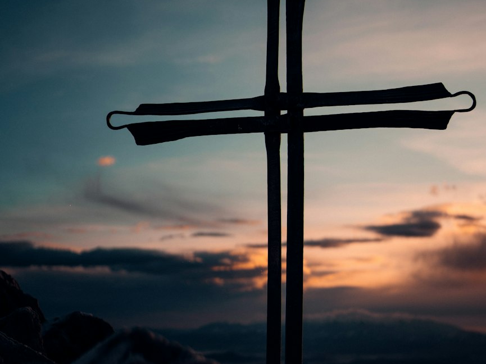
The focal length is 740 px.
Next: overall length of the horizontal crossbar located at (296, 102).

About 2.05 meters

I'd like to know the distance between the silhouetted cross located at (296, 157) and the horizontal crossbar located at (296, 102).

About 0.32 meters

